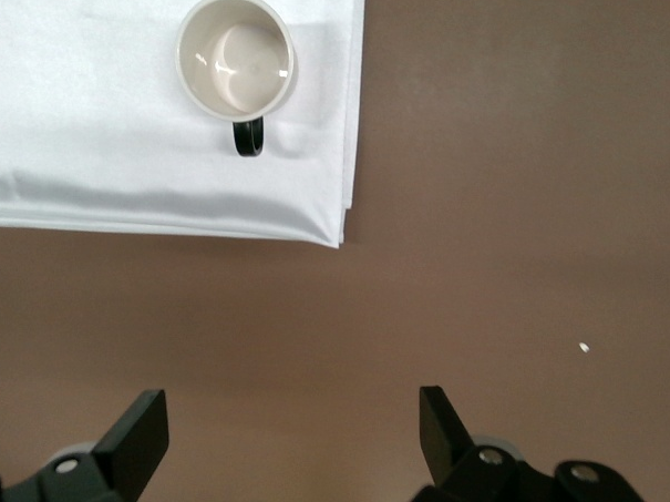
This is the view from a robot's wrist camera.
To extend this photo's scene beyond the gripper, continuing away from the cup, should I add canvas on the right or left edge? right
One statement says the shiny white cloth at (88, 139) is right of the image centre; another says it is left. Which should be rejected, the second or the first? the first
